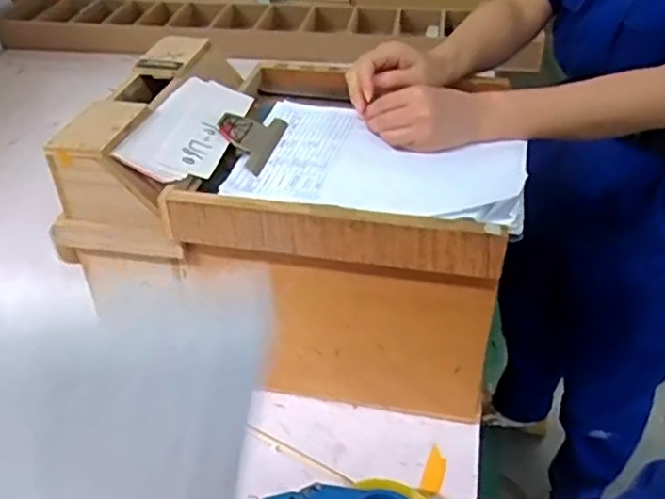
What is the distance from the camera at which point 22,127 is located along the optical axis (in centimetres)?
130.2

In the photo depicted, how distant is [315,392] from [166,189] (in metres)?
0.300

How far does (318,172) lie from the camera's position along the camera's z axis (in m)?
0.675

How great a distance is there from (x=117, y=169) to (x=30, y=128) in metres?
0.782

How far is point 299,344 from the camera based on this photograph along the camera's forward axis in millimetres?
745

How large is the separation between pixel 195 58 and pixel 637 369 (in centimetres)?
92.1

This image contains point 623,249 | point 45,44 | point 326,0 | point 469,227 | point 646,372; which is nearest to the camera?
point 469,227

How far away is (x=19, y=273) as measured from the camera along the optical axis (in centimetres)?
101.4

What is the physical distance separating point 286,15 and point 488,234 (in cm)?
124.8

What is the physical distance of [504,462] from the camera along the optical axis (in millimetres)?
1630

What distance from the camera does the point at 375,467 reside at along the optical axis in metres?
0.716

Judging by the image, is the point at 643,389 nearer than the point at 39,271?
No

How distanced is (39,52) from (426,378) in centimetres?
131.2

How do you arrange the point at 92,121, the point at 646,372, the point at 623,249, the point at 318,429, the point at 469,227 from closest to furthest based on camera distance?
the point at 469,227 → the point at 92,121 → the point at 318,429 → the point at 623,249 → the point at 646,372

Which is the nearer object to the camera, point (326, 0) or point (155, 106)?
point (155, 106)

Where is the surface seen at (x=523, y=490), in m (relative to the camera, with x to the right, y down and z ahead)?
(0.451, 0.571, 1.555)

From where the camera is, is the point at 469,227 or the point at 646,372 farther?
the point at 646,372

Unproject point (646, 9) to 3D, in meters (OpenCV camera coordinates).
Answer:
(0.387, -0.295, 0.810)

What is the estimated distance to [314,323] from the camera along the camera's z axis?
725 millimetres

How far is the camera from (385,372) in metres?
0.740

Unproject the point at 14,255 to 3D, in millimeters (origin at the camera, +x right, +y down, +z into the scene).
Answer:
(-507, 10, 1049)

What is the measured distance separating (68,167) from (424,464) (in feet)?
1.597

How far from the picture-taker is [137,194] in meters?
0.645
